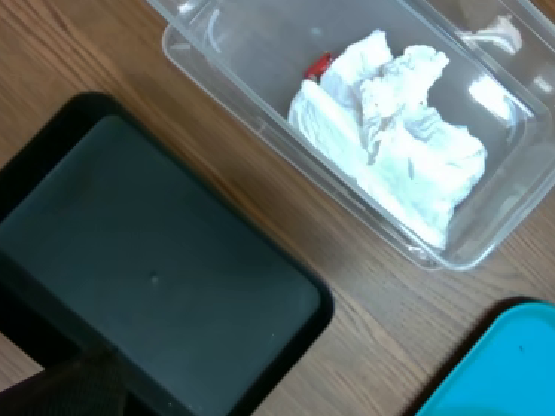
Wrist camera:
Does the camera see pixel (525, 40) from a shorter distance than pixel (331, 214)? Answer: Yes.
What's the straight distance from pixel (331, 214) over to pixel (390, 144) (inches)? Answer: Best guess: 3.7 inches.
Any idea how far pixel (525, 40) is from pixel (206, 369) (inches)? Answer: It comes to 14.8 inches.
How far back from the lens is pixel (206, 369) (inches)? Answer: Roughly 16.8 inches from the viewpoint.
Please estimate how far pixel (155, 193) lies from pixel (107, 23). Give it in inches. Answer: My estimate is 6.1 inches.
What is the depth value of pixel (390, 144) (inches)? Answer: 14.1 inches or so.
Tell me the distance from the viewpoint to pixel (155, 193). Give it in inches. Answer: That's 17.1 inches.
the depth at pixel (155, 159) (inches)? Answer: It's about 17.1 inches away.
